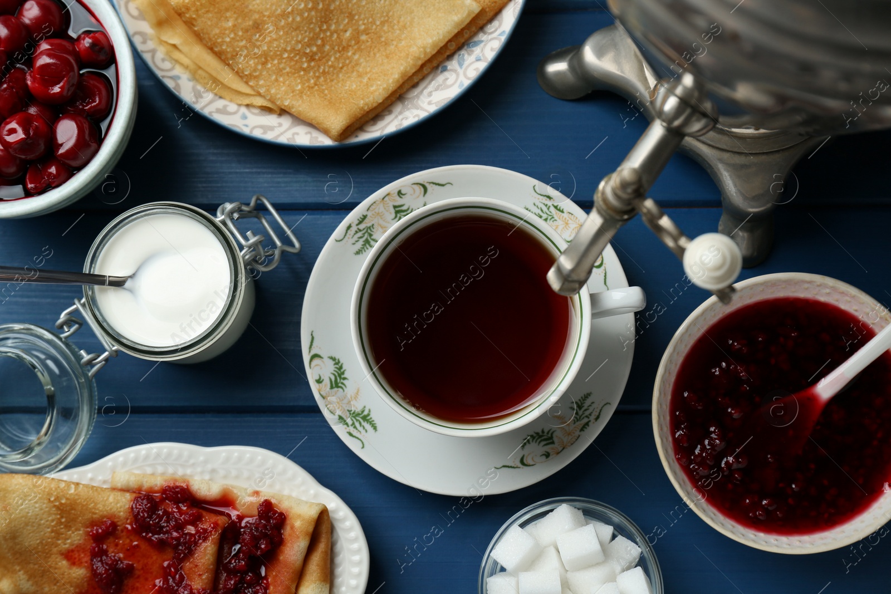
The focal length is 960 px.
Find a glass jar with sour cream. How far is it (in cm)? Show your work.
Location: (169, 284)
Edges: (100, 236), (240, 334)
Apparent size = √((240 − 100)² + (334 − 236)²) = 171 px
True size ≈ 7.4 cm
Distance from the camera = focal length × true size ÷ apparent size = 960 × 7.4 ÷ 171 = 41.5 cm
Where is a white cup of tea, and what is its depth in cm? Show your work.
Location: (473, 318)
Edges: (350, 307), (641, 307)
Apparent size = 641 − 350 = 291 px
True size ≈ 12.0 cm
Distance from the camera = focal length × true size ÷ apparent size = 960 × 12.0 ÷ 291 = 39.6 cm
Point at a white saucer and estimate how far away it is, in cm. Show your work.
Location: (412, 440)
Edges: (341, 224), (559, 467)
Apparent size = √((559 − 341)² + (467 − 224)²) = 326 px
True size ≈ 14.0 cm
Distance from the camera = focal length × true size ÷ apparent size = 960 × 14.0 ÷ 326 = 41.2 cm
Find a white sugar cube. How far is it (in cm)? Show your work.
Location: (558, 524)
Edges: (537, 538), (581, 510)
Apparent size = √((581 − 537)² + (538 − 510)²) = 52 px
True size ≈ 2.3 cm
Distance from the camera = focal length × true size ÷ apparent size = 960 × 2.3 ÷ 52 = 42.5 cm
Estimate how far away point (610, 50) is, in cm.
41.0
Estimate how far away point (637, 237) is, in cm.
43.7
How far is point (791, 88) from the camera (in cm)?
26.8
